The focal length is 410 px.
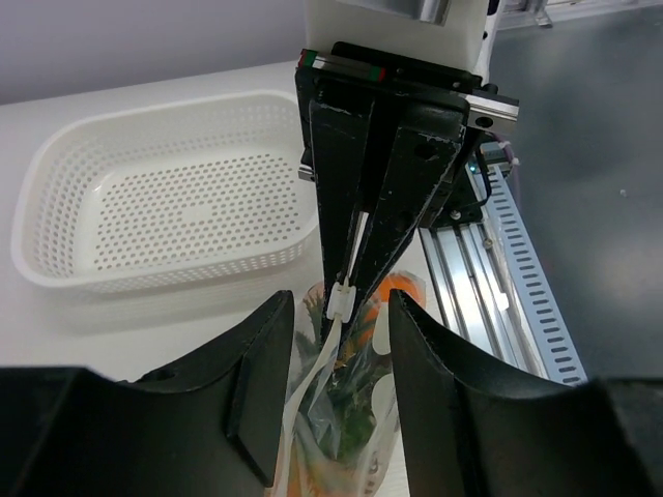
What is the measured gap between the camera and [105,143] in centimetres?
54.3

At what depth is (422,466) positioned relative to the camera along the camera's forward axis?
0.090 m

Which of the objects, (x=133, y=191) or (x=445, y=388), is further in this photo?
(x=133, y=191)

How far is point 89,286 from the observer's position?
426 millimetres

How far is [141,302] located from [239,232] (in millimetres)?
146

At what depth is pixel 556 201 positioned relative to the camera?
521 mm

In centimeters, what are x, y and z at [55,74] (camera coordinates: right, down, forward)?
(-46.9, -29.2, 66.7)

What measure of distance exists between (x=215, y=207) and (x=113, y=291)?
163mm

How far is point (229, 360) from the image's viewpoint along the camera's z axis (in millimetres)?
83

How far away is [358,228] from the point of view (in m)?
0.177

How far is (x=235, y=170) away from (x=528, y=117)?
432 millimetres

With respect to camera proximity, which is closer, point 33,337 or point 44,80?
point 33,337

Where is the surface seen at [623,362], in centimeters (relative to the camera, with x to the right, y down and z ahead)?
(30.6, 12.2, 42.8)

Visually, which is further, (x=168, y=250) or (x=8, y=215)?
(x=8, y=215)

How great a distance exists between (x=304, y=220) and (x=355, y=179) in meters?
0.375

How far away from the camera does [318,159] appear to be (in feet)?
0.501

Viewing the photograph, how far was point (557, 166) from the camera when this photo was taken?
545 mm
